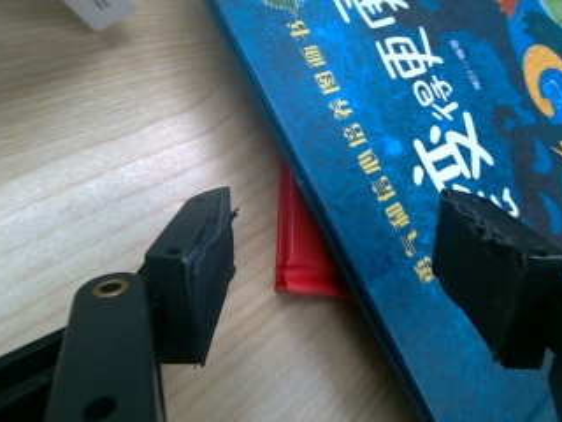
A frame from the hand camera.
which is nearer, the spot at (6, 218) or the blue cover at (452, 106) Answer: Of the spot at (6, 218) and the blue cover at (452, 106), the shallower in depth is the spot at (6, 218).
Which of the spot at (278, 320) or the spot at (466, 78) is the shorter distance from the camera? Answer: Of the spot at (278, 320) and the spot at (466, 78), the camera is closer to the spot at (278, 320).
Under 30cm from the camera, the spot at (457, 134)? Yes or no? Answer: yes
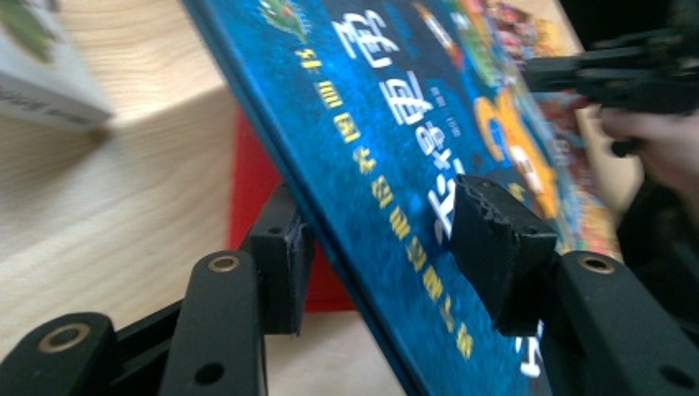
which is nearer, the spot at (386, 210) or the spot at (264, 294) Answer: Of the spot at (386, 210) and the spot at (264, 294), the shallower in depth is the spot at (264, 294).
Which of the spot at (211, 238) or the cover at (396, 165) is the shorter distance from the camera? Answer: Of the spot at (211, 238) and the cover at (396, 165), the camera is closer to the cover at (396, 165).
Under 4cm from the camera, the spot at (576, 324)? Yes or no? Answer: no
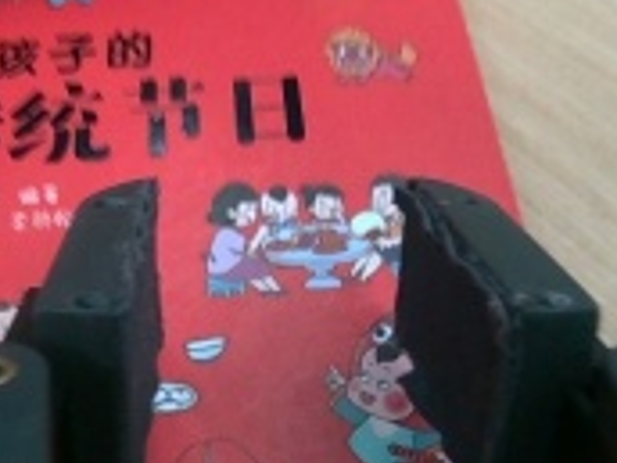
which is nearer, the red book at (52, 109) or the spot at (217, 436) Answer: Of the red book at (52, 109) and the spot at (217, 436), the shallower in depth is the spot at (217, 436).
Which of the spot at (335, 267) or the spot at (564, 360) is the shorter distance from the camera? Answer: Of the spot at (335, 267) and the spot at (564, 360), the camera is closer to the spot at (564, 360).
Under 3cm from the camera, the spot at (73, 278)? Yes or no? Answer: no
